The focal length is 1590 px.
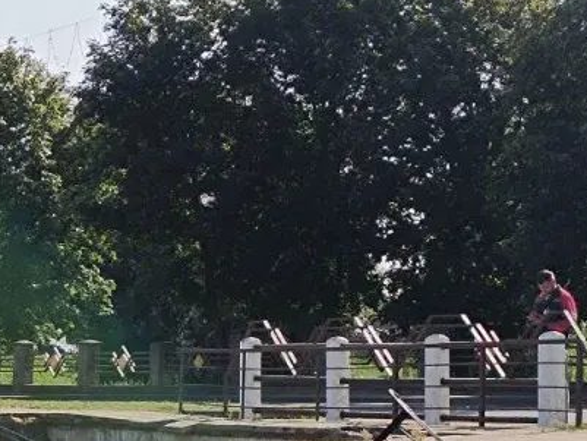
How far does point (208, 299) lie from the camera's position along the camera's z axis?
1660 inches

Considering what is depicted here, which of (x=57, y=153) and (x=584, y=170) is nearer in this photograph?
(x=584, y=170)

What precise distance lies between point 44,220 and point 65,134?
3173 millimetres

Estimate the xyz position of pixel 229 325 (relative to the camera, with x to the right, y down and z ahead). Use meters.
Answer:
(-1.77, 2.90, 43.74)

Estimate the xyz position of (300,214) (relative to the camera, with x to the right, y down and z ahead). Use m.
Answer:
(0.17, -0.14, 39.08)

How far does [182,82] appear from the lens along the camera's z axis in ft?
132

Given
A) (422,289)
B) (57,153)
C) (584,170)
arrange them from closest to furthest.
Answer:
(584,170) → (422,289) → (57,153)

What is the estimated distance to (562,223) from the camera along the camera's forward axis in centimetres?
3357

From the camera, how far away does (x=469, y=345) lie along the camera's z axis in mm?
16727

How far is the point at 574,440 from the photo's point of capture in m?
15.3

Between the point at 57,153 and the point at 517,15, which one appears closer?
the point at 517,15

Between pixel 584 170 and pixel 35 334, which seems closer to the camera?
pixel 584 170

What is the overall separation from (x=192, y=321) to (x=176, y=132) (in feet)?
40.1

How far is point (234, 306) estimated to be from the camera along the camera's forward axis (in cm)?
4252

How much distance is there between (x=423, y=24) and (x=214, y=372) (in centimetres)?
1002

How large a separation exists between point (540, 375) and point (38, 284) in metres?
29.6

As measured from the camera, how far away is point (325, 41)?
126 ft

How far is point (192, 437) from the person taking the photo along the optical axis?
1778 cm

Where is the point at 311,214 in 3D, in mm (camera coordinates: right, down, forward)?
(425, -141, 39100)

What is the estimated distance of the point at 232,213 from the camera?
130 feet

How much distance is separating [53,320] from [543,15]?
17.6 meters

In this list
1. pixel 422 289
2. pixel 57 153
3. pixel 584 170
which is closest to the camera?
pixel 584 170

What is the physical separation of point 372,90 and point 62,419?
19941 millimetres
